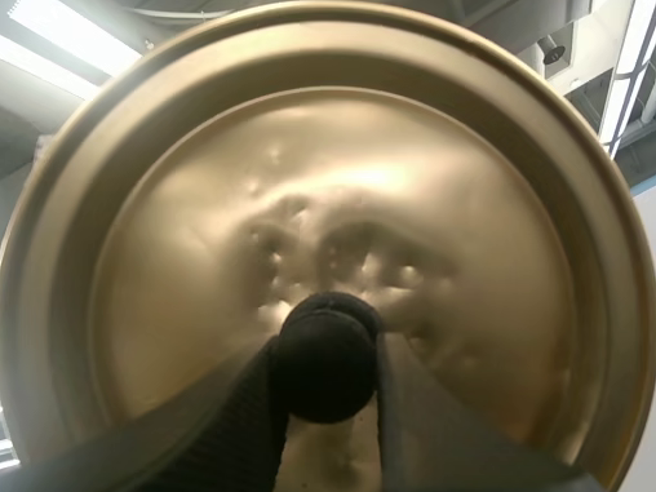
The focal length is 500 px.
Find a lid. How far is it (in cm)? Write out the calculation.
Position in the image: (300, 149)
Opposite edges: (13, 222), (648, 256)
Apparent span = √((648 − 13)² + (256 − 222)²) = 636 px
Physical span ≈ 16.9 cm
Distance = focal length × physical span / apparent span = 500 × 16.9 / 636 = 13.3 cm
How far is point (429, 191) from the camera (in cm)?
14.2
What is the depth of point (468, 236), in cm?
14.2
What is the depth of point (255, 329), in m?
0.14
